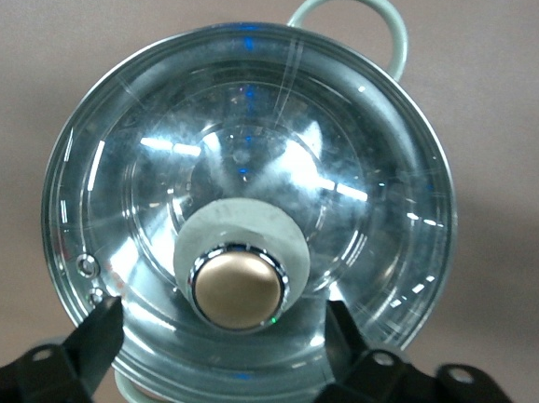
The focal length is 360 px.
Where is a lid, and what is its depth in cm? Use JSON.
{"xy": [367, 167], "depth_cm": 23.0}
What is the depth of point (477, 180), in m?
0.331
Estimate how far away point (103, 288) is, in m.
0.233
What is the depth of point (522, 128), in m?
0.320
